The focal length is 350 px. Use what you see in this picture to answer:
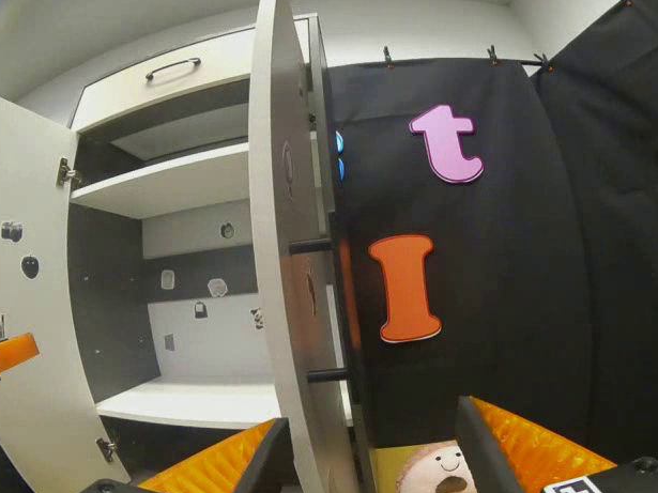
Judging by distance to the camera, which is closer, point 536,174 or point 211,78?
point 211,78

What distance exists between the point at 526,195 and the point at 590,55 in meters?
0.317

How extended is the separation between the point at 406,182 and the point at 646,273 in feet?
1.337

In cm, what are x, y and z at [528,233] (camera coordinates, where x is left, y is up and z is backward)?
(-31.0, 2.8, -47.3)

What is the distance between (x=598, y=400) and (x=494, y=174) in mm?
477

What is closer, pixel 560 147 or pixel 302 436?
pixel 302 436

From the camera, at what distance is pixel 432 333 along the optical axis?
0.484m

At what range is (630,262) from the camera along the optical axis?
361 mm

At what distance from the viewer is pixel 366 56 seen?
0.663 metres

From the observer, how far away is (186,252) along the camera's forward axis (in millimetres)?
436

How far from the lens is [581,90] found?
1.323ft

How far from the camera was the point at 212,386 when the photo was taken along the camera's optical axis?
1.191ft

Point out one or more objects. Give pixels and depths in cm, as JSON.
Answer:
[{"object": "plush toy", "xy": [438, 474], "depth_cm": 28.8}]

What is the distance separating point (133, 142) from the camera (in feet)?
1.225

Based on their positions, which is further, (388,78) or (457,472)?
(388,78)

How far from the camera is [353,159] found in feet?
1.751

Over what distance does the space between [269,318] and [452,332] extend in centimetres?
44.4

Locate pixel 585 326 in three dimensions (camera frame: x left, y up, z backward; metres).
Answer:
(-0.416, -0.142, -0.430)
